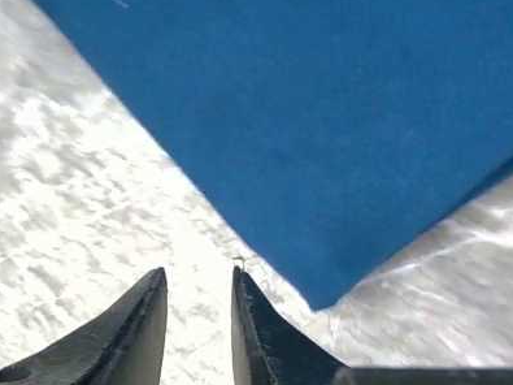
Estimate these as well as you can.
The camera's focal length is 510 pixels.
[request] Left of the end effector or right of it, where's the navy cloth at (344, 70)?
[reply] Right
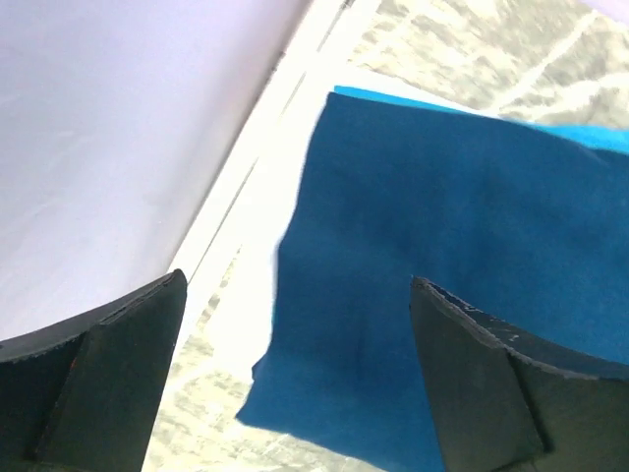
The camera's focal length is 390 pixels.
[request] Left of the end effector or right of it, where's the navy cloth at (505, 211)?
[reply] Right
